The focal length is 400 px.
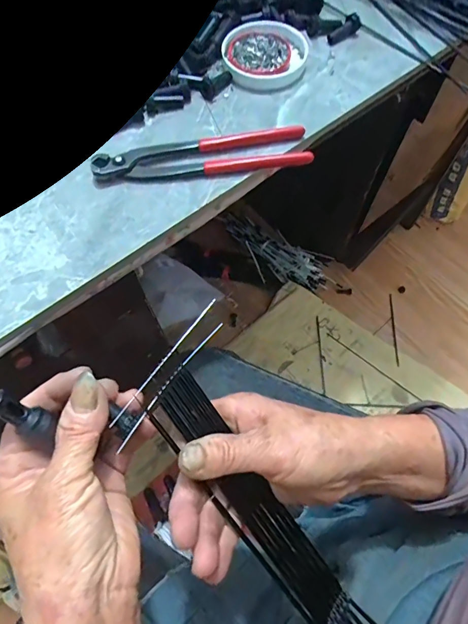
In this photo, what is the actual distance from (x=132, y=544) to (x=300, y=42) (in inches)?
19.46

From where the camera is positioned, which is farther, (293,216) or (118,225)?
(293,216)

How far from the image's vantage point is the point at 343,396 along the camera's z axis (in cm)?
108.9

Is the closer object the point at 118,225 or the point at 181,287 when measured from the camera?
the point at 118,225

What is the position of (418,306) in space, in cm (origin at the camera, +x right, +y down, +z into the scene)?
(54.8, -1.7, 120.2)

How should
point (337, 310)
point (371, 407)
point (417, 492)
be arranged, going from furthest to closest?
1. point (337, 310)
2. point (371, 407)
3. point (417, 492)

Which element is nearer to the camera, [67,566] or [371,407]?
[67,566]

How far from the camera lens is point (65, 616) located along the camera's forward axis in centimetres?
17.9

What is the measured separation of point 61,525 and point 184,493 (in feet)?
0.234

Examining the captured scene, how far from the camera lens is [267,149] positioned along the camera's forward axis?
393 millimetres

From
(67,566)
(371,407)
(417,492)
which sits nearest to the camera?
(67,566)

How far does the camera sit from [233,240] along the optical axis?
1.252m

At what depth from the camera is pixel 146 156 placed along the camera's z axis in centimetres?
38.0

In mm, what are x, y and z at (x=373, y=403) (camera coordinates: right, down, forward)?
(370, 243, 1068)

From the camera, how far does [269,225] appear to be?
124.1cm

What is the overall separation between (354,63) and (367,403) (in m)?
0.840

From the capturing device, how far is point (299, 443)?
0.233 metres

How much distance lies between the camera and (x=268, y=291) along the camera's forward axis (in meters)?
1.187

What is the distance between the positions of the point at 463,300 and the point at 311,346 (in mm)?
524

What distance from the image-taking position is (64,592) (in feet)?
0.592

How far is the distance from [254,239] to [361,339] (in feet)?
1.431

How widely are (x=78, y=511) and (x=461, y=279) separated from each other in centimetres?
134.5

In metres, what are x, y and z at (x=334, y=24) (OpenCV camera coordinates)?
(0.117, -0.337, 0.473)
